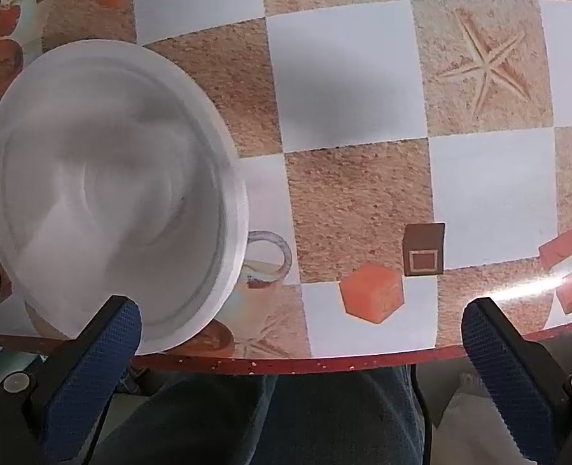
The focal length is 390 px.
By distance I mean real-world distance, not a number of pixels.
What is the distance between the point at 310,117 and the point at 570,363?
940 mm

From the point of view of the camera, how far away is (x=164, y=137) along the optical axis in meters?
0.18

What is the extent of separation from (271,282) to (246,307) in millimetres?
20

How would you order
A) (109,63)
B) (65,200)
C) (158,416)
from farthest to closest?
(158,416) → (65,200) → (109,63)

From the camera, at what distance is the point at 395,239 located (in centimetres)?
18.3

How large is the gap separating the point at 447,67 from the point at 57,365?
18.1 cm

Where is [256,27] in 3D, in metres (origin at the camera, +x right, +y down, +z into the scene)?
(-0.014, -0.092, 0.161)

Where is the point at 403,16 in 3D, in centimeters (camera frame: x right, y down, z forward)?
(5.2, -9.5, 15.0)

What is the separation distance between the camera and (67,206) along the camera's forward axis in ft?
0.60

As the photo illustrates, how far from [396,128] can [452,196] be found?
42mm

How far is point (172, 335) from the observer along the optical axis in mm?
157

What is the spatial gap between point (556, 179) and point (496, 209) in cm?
3.7

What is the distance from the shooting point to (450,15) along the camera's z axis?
0.15 meters

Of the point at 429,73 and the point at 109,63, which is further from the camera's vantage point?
the point at 429,73

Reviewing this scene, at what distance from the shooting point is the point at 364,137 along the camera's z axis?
0.17 meters

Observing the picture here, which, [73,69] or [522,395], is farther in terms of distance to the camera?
[73,69]

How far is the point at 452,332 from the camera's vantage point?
0.19 m

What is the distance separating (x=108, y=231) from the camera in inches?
7.88

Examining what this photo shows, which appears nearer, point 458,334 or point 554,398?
point 554,398

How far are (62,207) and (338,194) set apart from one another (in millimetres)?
141

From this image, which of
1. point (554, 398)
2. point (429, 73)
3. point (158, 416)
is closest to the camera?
point (554, 398)

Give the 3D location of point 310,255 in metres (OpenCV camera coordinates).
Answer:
(0.012, 0.011, 0.191)

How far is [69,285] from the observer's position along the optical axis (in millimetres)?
177
